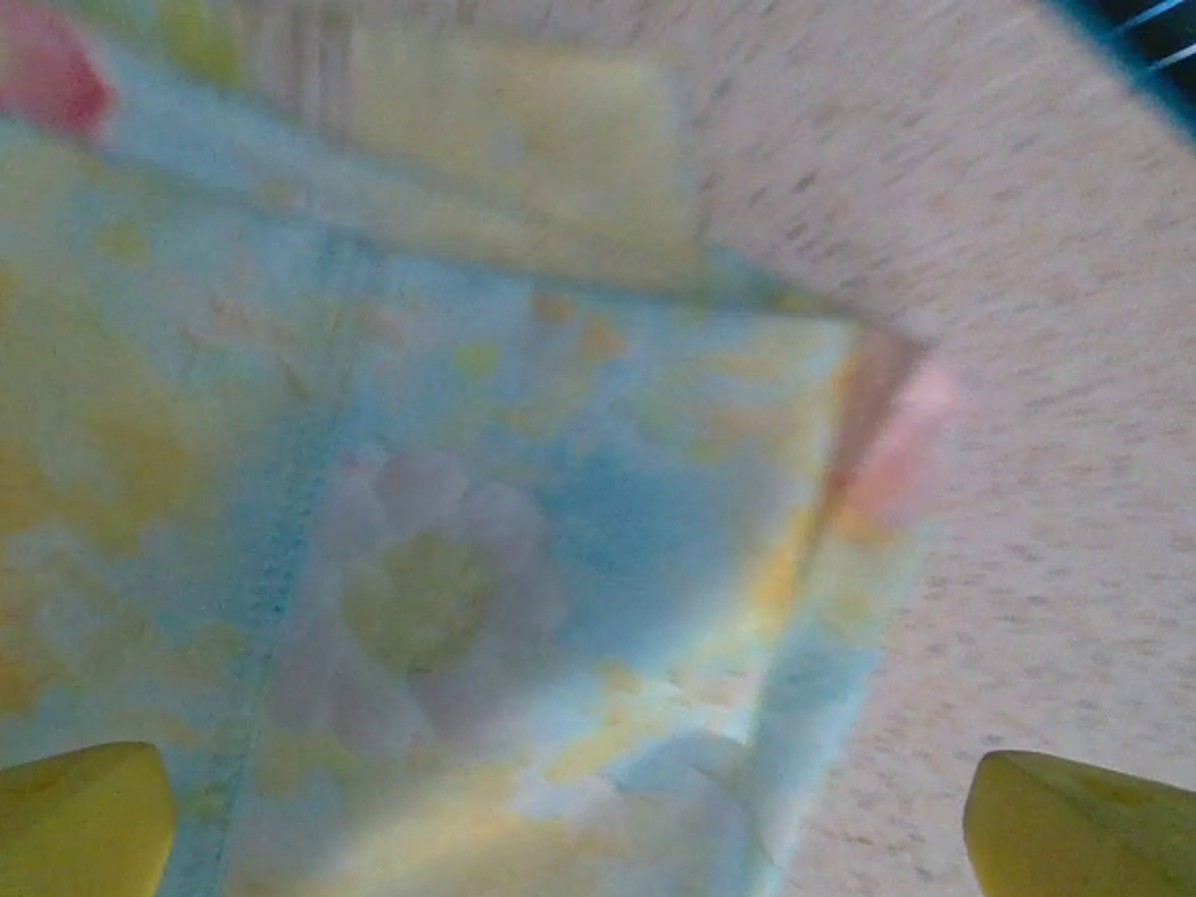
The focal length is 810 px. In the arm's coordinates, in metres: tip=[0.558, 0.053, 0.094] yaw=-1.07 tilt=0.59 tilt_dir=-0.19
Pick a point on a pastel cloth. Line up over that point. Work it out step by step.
Pastel cloth: pixel (486, 570)
Where the gripper would land: (429, 666)
Offset right in the image ≈ 0.011 m
Offset up in the image ≈ 0.019 m
Image right, in the arm's axes = (cos(yaw), sin(yaw)) = (cos(-1.07), sin(-1.07)) = (0.480, -0.877)
Image up, in the arm's axes = (-sin(yaw), cos(yaw)) = (0.877, 0.480)
Move = offset right × image right + offset up × image up = 0.011 × (0.480, -0.877) + 0.019 × (0.877, 0.480) = (0.022, -0.001) m
Target = tip + move = (0.558, 0.053) + (0.022, -0.001) = (0.580, 0.052) m
Length of the move = √(0.022² + (-0.001)²) = 0.022 m
Lined up to begin with (within 0.02 m)? 0.022 ≥ 0.02, so no
